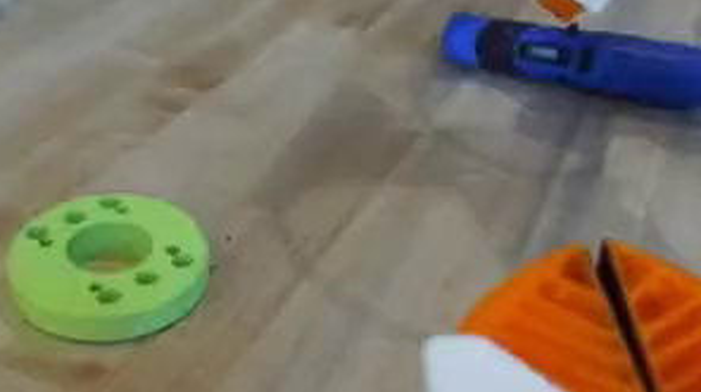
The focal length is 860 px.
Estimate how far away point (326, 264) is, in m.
0.436
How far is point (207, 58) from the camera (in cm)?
59.9
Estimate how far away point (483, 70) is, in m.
0.630
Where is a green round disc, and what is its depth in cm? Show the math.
Location: (105, 262)
Edge pixels: (8, 268), (207, 268)
Span in pixels = 207 − 8 = 199 px
True span ≈ 8.6 cm
Distance from the camera = focal length × true span ÷ span in pixels = 860 × 8.6 ÷ 199 = 37.2 cm
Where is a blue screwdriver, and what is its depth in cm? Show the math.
Location: (671, 77)
Edge pixels: (596, 92), (606, 33)
Span in pixels = √((606 − 596)² + (92 − 33)²) = 60 px
True span ≈ 4.0 cm
Distance from the camera = focal length × true span ÷ span in pixels = 860 × 4.0 ÷ 60 = 57.3 cm
